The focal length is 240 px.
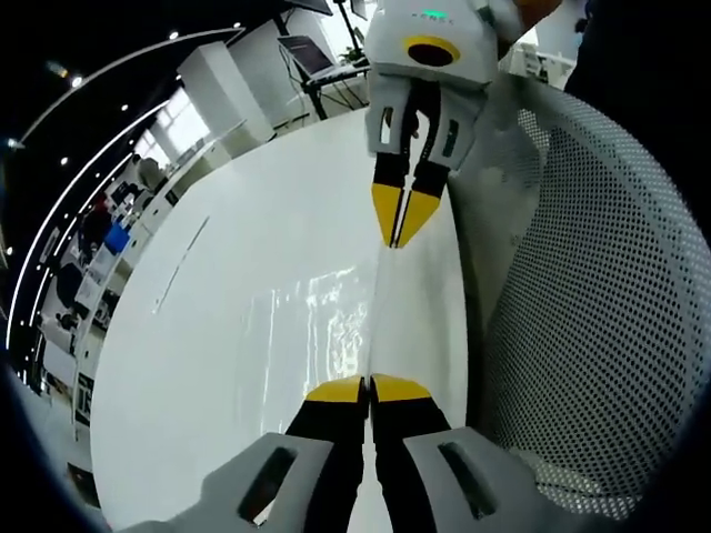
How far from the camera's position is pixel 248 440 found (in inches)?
6.87

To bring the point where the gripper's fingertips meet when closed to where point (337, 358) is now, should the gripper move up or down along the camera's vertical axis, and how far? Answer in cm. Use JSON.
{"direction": "down", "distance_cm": 3.3}

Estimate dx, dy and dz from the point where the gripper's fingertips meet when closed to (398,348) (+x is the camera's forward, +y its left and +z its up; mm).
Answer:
(70, -34, -19)

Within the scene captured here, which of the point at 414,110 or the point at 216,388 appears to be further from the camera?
the point at 216,388

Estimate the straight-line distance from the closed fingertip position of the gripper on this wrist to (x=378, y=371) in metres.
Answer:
0.076

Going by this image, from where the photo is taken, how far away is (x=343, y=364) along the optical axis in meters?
0.200

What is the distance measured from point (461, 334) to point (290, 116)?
17.384ft

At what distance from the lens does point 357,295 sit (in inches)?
9.46

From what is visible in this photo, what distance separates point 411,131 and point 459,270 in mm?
136

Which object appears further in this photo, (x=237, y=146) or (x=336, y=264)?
(x=237, y=146)

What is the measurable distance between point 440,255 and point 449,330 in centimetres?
8.1

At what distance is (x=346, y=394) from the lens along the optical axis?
3.42 inches

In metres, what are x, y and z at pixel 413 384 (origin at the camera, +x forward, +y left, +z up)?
(0.093, -0.023, -0.052)

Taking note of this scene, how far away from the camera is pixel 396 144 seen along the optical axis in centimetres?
14.4

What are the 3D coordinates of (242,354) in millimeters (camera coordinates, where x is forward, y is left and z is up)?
(241, 142, -103)

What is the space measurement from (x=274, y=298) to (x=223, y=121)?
4.828m

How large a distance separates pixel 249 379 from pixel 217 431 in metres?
0.088

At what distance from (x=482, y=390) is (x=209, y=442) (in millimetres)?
305

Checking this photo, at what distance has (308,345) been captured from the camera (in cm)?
22.3

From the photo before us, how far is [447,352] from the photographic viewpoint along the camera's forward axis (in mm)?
177

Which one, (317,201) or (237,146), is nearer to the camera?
(317,201)

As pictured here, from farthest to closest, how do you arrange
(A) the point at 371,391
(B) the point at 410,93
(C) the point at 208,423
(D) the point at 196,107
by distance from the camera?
1. (D) the point at 196,107
2. (C) the point at 208,423
3. (B) the point at 410,93
4. (A) the point at 371,391

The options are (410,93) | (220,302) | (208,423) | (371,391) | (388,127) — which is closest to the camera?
(371,391)

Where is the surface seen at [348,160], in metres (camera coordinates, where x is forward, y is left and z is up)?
(0.430, 0.026, 0.212)

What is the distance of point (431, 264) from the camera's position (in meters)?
0.232

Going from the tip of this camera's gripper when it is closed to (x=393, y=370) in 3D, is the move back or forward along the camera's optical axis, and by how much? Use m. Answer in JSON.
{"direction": "forward", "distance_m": 0.059}

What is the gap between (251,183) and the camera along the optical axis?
0.555 meters
